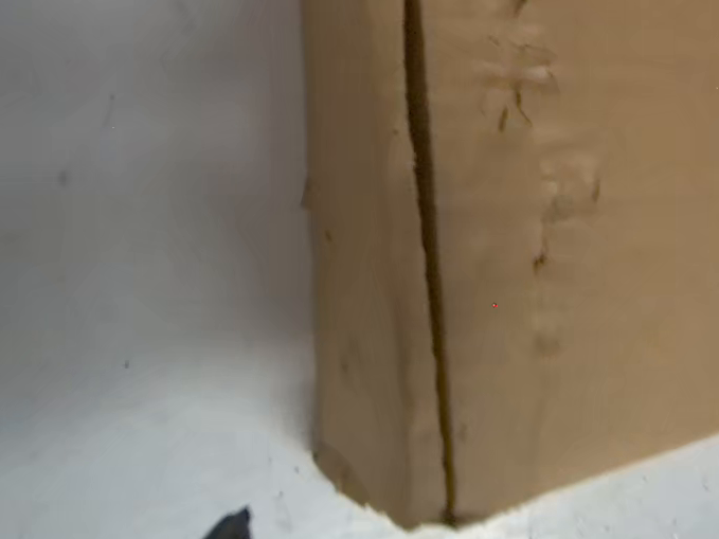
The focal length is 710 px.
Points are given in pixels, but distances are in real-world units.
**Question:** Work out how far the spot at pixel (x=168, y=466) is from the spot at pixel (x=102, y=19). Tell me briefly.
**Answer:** Estimated: 92 millimeters.

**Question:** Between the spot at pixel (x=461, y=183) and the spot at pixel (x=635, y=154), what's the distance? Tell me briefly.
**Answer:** Somewhere around 47 millimeters.

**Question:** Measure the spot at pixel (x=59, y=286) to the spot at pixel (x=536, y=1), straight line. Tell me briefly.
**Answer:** I get 114 millimeters.

